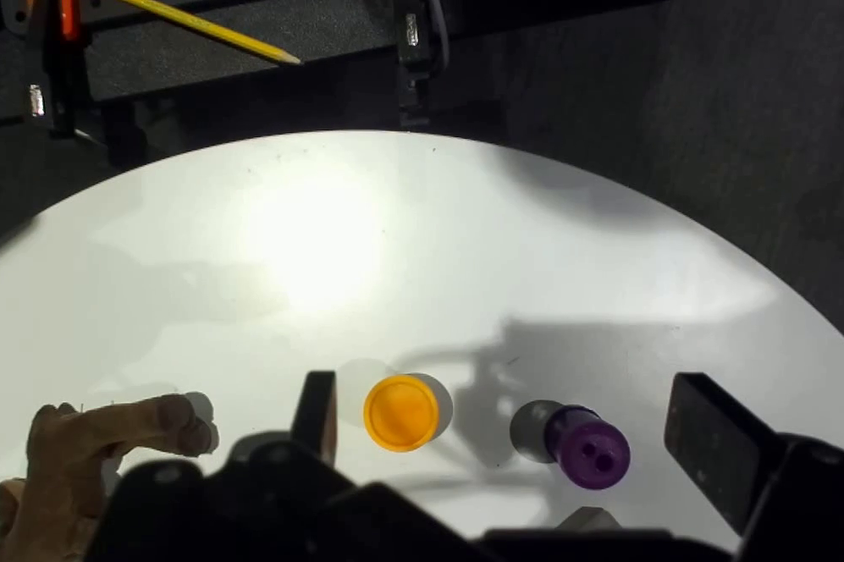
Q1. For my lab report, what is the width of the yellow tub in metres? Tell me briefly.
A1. The span of the yellow tub from edge to edge is 0.049 metres.

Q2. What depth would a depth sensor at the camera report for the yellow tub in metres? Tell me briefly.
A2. Relative to the camera, the yellow tub sits at a depth of 0.405 metres.

